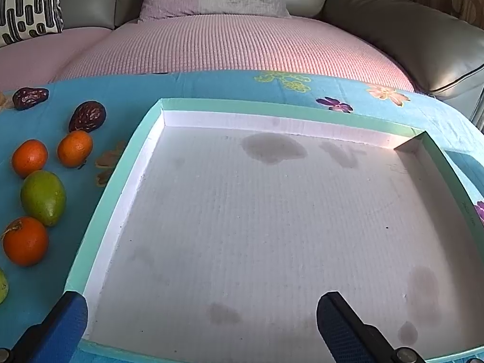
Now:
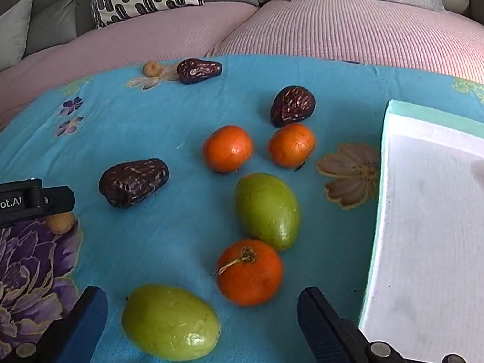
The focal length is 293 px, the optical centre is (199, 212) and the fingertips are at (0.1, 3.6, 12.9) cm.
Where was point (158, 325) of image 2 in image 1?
out of view
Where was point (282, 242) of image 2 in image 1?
[48, 218]
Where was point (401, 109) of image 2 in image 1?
[171, 104]
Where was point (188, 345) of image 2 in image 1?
out of view
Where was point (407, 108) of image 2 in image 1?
[178, 102]
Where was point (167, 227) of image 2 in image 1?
out of view
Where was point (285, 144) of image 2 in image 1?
[64, 147]
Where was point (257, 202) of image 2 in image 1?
[29, 190]
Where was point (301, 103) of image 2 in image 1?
[90, 115]
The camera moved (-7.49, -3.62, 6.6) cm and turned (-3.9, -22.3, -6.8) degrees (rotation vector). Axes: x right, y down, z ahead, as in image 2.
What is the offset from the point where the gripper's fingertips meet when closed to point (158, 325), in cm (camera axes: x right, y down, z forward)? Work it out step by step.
Match in image 1: out of view, so can't triangulate
Depth by eye ≈ 12.7 cm
Right of the camera ≈ -1.9 cm
Down from the camera ≈ 5.2 cm
From the fingertips = (right, down, depth) − fingertips = (-1.9, 5.2, 12.7) − (0.1, 3.6, 12.9) = (-2.0, 1.6, -0.2) cm
Between the fingers? maybe
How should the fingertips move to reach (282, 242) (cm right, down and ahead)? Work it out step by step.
Match in image 1: (48, 218)
Lens distortion: too large to triangulate
Depth by eye ≈ 16.0 cm
Right of the camera ≈ 4.7 cm
Down from the camera ≈ 1.7 cm
From the fingertips = (right, down, depth) − fingertips = (4.7, 1.7, 16.0) − (0.1, 3.6, 12.9) = (4.6, -1.9, 3.1) cm
Between the fingers? no
